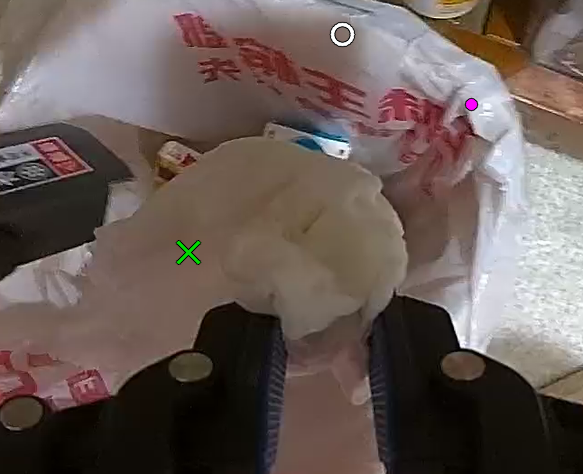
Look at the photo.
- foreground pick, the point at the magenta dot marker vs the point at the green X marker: The point at the green X marker
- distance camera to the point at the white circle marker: 0.218 m
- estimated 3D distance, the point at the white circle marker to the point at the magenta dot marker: 0.061 m
